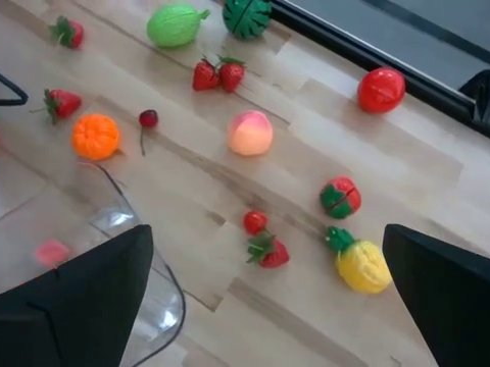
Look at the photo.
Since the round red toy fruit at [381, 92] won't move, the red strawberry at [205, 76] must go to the right in the image to meet it.
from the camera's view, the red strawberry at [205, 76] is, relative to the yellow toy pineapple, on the left.
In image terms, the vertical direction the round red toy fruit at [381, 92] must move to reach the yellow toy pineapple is down.
